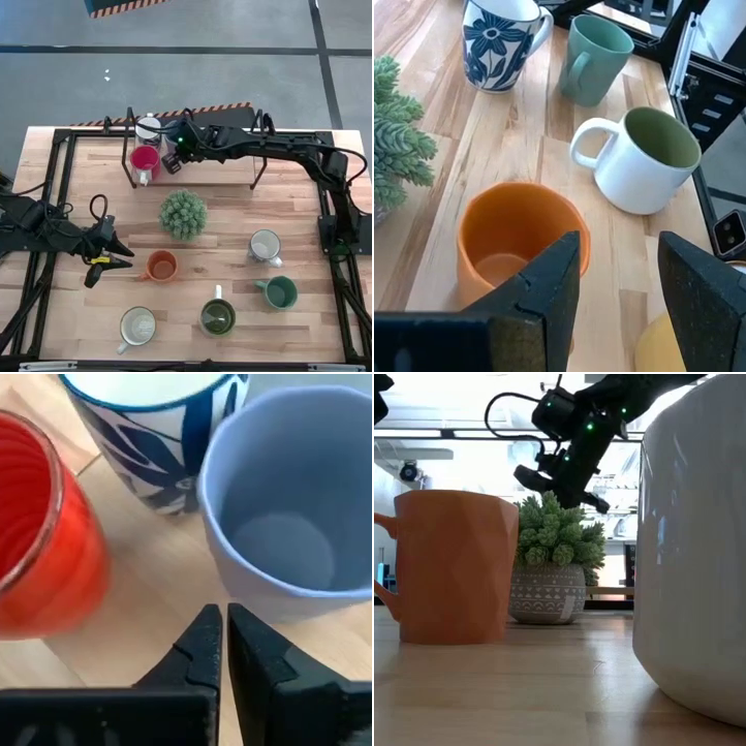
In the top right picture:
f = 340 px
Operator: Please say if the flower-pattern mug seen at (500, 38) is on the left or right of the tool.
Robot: left
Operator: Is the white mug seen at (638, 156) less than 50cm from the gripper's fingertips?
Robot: Yes.
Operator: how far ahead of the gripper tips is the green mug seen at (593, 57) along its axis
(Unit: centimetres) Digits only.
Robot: 36.9
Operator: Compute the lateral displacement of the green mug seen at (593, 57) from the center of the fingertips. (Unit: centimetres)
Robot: left by 1.1
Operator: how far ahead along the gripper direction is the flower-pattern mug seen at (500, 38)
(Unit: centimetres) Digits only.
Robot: 31.5
